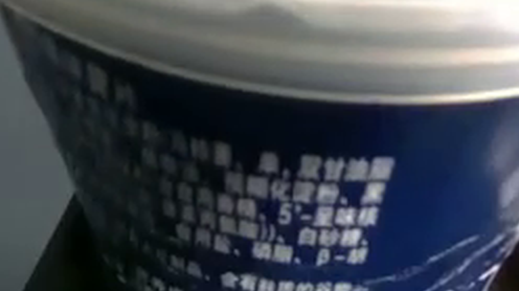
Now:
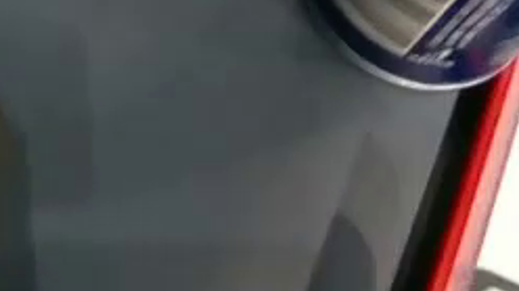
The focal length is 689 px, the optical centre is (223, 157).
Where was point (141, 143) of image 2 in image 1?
out of view
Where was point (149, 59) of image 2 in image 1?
out of view
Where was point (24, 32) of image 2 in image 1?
out of view
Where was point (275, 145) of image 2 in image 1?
out of view
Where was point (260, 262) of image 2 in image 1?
out of view
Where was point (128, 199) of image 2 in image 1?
out of view
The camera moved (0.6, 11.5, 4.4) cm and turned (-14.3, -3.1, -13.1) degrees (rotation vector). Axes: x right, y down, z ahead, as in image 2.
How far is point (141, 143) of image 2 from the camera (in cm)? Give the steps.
Match in image 1: out of view, so can't triangulate
Depth ≈ 15.4 cm
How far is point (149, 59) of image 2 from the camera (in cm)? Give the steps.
Match in image 1: out of view, so can't triangulate
Depth ≈ 16.2 cm
